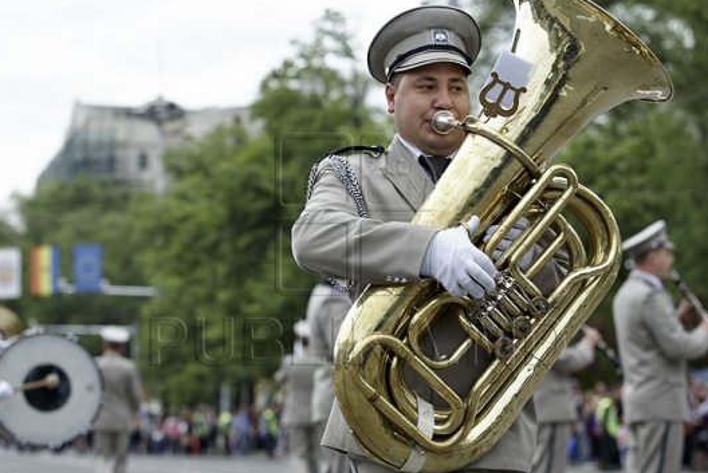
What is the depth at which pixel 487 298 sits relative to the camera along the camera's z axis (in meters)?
3.86

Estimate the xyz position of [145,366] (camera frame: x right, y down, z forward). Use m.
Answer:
(-7.20, 4.49, 47.61)

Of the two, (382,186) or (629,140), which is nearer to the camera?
(382,186)

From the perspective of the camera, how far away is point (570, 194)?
396cm

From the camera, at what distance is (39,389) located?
28.4 ft

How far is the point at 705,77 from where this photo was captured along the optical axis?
28705 millimetres

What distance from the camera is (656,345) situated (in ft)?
28.3

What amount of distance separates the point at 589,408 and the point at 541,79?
71.5ft

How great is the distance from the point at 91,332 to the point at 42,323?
244 inches

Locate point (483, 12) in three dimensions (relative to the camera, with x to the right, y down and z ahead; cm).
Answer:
(310, -537, 3312)

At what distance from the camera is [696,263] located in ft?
103

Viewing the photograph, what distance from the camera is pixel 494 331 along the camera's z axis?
389 cm

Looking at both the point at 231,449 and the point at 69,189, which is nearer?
the point at 231,449

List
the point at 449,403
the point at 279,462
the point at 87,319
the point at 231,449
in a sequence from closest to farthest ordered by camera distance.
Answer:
the point at 449,403 → the point at 279,462 → the point at 231,449 → the point at 87,319

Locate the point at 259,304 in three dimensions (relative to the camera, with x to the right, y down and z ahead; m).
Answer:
(-1.87, 1.36, 27.34)

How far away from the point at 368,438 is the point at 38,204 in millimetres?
70345

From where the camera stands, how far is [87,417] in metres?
8.79

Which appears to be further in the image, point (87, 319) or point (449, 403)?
point (87, 319)

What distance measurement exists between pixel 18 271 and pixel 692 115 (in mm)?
28783

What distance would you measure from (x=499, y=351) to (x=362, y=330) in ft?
1.35

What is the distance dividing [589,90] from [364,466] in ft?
4.24

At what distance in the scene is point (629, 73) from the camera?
410 centimetres

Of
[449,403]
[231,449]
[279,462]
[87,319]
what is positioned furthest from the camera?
[87,319]
